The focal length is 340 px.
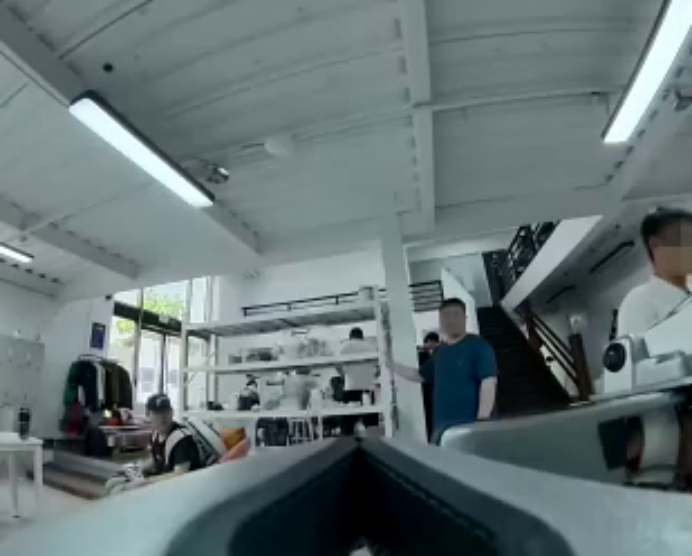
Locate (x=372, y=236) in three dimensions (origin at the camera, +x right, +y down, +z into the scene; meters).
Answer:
(0.280, -0.433, 3.499)

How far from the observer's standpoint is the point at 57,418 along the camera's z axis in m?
4.20

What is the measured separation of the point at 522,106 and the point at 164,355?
726.2 centimetres

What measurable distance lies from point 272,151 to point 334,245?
169.3 centimetres

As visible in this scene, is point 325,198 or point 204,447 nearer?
point 204,447

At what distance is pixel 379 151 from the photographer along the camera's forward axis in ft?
8.36

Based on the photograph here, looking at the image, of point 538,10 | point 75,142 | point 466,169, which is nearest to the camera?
point 538,10

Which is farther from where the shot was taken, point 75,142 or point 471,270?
point 471,270

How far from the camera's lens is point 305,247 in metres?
3.72

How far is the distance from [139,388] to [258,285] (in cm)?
312.0

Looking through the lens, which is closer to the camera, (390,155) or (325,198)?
(390,155)

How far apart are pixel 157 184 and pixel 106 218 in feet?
3.15

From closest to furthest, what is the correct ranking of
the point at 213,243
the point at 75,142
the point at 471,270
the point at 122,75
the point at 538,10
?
1. the point at 538,10
2. the point at 122,75
3. the point at 75,142
4. the point at 213,243
5. the point at 471,270

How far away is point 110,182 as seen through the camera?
2577mm

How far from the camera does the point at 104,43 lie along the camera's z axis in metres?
1.40

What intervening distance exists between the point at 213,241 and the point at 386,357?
2.46 meters

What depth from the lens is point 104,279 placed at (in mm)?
4488

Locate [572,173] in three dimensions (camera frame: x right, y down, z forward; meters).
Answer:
(2.254, -1.034, 2.912)

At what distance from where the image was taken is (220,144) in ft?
7.67

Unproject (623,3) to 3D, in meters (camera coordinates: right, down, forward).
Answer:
(1.571, -1.554, 1.246)

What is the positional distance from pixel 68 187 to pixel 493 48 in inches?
139.60

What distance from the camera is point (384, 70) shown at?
183.2 centimetres

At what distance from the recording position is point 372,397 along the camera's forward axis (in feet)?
9.31
